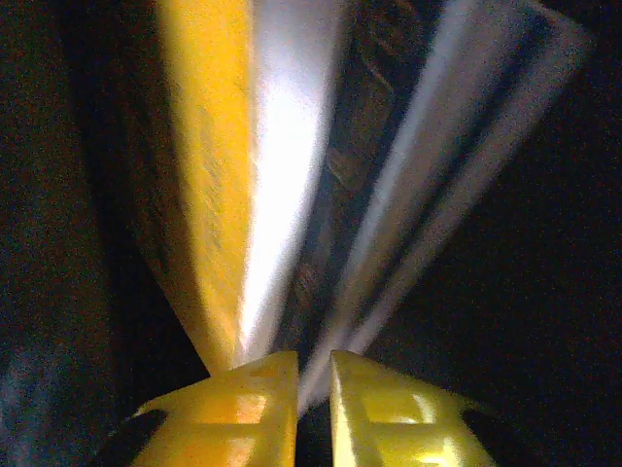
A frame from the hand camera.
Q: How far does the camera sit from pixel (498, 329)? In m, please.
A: Approx. 0.090 m
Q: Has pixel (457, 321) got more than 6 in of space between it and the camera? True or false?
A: False
